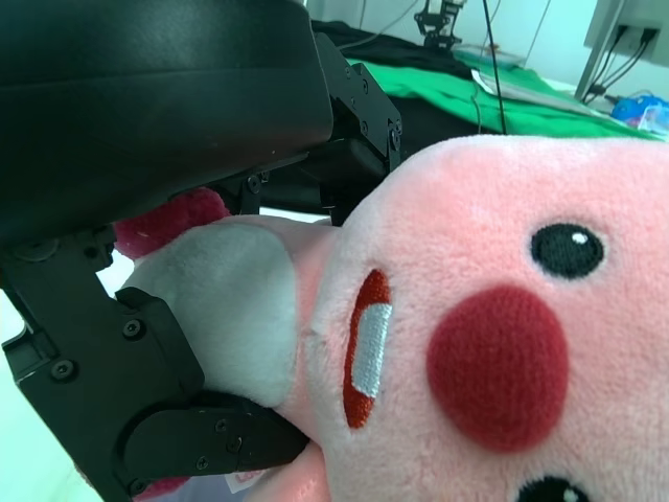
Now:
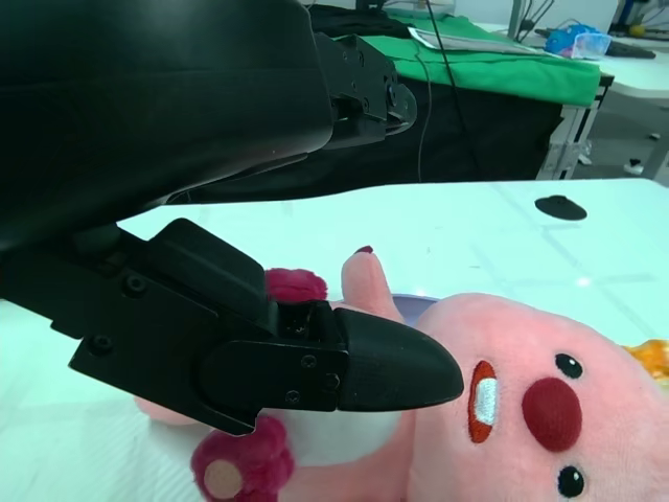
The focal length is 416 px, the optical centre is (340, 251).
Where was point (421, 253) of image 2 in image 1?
hidden
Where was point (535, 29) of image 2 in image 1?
[605, 95]
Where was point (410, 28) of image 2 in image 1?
[473, 71]
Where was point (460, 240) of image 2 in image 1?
hidden
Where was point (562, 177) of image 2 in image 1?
hidden
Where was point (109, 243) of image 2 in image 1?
on the gripper
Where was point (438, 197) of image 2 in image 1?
hidden
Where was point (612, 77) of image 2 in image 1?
out of view
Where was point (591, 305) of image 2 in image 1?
hidden
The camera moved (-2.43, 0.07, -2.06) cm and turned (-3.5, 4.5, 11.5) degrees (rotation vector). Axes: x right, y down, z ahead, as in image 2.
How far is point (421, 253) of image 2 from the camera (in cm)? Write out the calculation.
Same point in image 1: hidden, so can't triangulate
Estimated depth ~ 40.0 cm
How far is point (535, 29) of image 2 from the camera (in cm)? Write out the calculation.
Same point in image 1: (605, 95)
Lens distortion: small
Corrected for the turn = (605, 95) rotated by (3.5, -4.5, -11.5) degrees = (530, 27)
Disparity in x = 530 - 535 = -5 px, too small to triangulate
Estimated depth ~ 138.3 cm
